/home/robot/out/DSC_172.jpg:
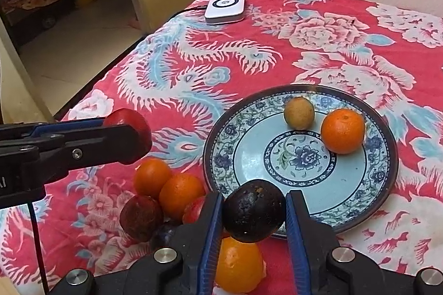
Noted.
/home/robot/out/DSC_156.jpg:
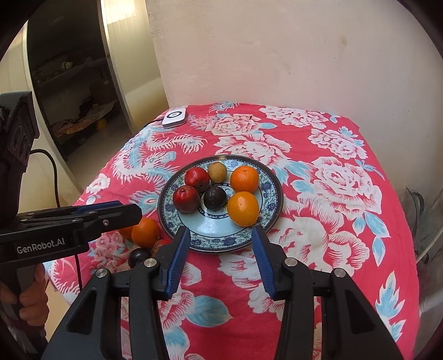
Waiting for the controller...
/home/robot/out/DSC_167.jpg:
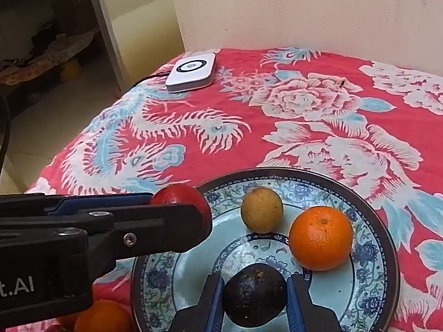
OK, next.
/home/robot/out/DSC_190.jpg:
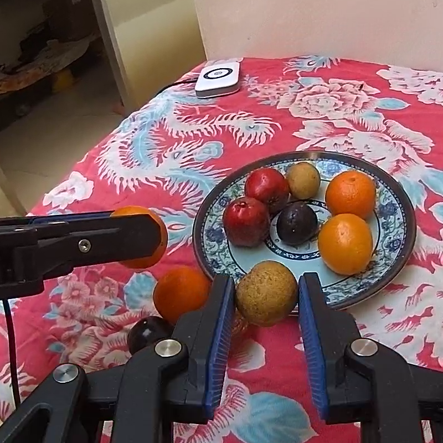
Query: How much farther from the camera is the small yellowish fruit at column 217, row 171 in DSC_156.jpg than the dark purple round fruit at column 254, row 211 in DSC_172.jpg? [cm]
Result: 10 cm
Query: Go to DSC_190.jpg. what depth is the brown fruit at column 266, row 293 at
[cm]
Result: roughly 11 cm
